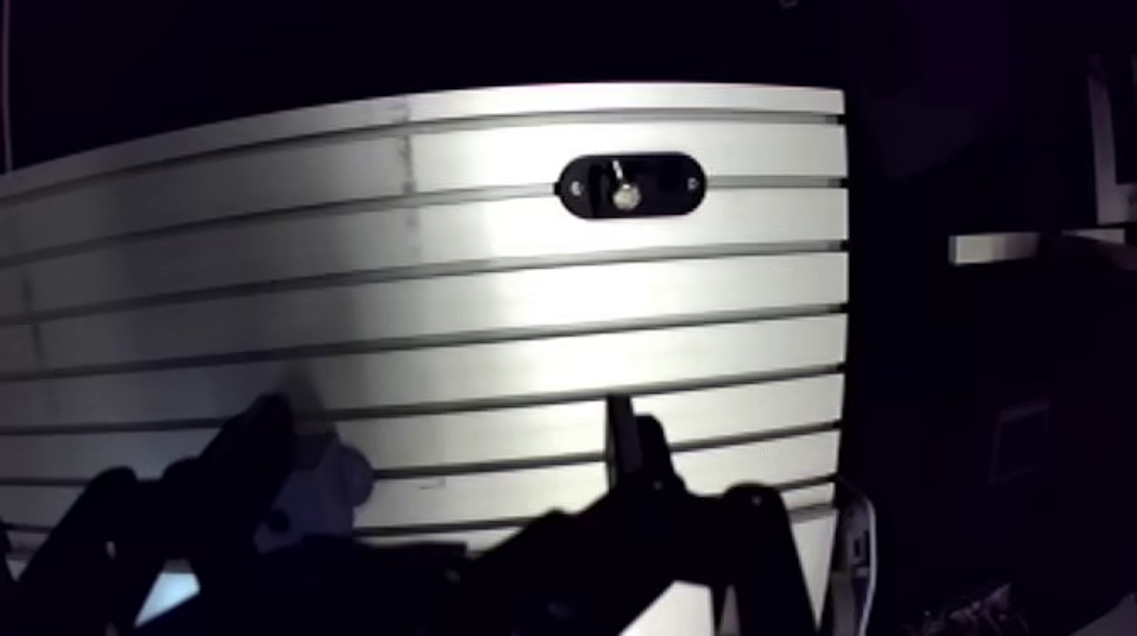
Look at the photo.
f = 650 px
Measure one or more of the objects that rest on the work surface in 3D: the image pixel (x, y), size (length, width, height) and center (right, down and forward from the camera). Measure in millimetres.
black oval switch plate: [659, 183]; [103, 44, 53]; [46, -89, 425] mm

